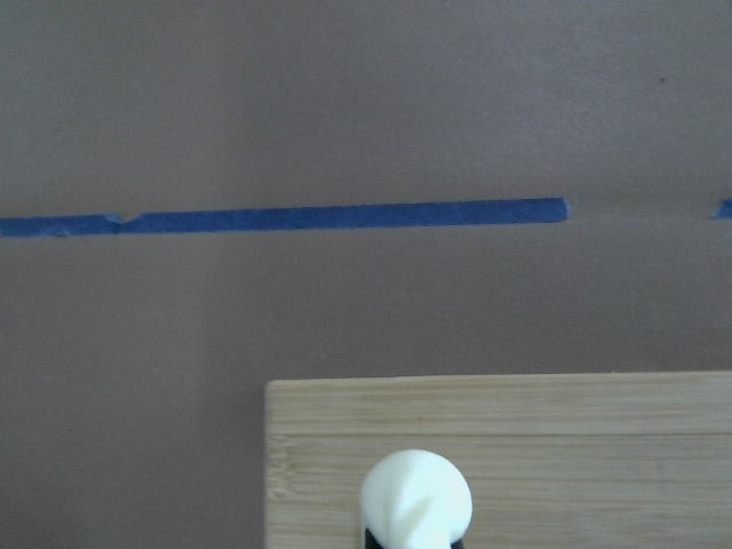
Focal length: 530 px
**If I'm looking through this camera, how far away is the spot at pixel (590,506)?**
172 mm.

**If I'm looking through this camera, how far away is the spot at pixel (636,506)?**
169 mm.

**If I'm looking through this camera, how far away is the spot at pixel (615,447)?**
174 mm.

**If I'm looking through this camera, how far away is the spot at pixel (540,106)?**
217 mm.

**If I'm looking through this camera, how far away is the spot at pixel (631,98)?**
211 mm.

